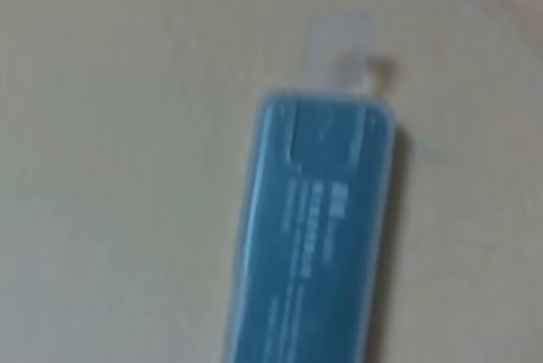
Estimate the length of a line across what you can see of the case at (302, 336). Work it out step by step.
Real size ~ 3.2 cm
Opposite edges: (229, 326), (365, 345)
Size in the image = sqrt((365 - 229)**2 + (345 - 326)**2) = 137 px
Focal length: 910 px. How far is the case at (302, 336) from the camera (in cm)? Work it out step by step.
Distance from the camera = focal length * real size / size in the image = 910 * 3.2 / 137 = 21.3 cm
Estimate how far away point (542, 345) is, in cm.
22.0
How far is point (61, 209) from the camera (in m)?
0.240
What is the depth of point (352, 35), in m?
0.232
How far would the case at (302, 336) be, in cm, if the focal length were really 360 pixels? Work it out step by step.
Distance from the camera = focal length * real size / size in the image = 360 * 3.2 / 137 = 8.4 cm
